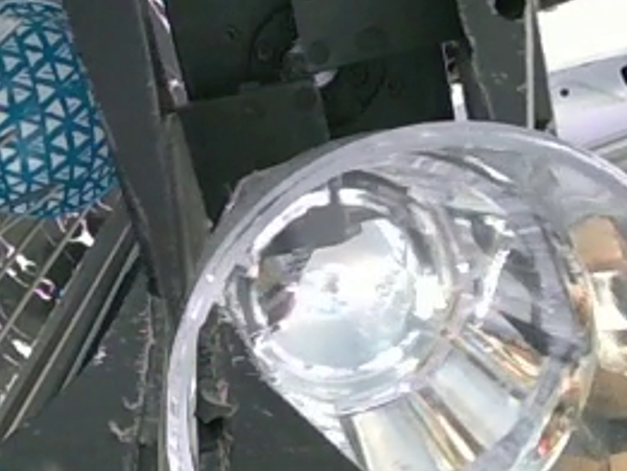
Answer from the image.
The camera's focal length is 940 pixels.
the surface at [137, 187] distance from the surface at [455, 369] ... 9.2 centimetres
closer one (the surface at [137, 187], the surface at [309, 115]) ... the surface at [137, 187]
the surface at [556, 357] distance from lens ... 16.1 centimetres
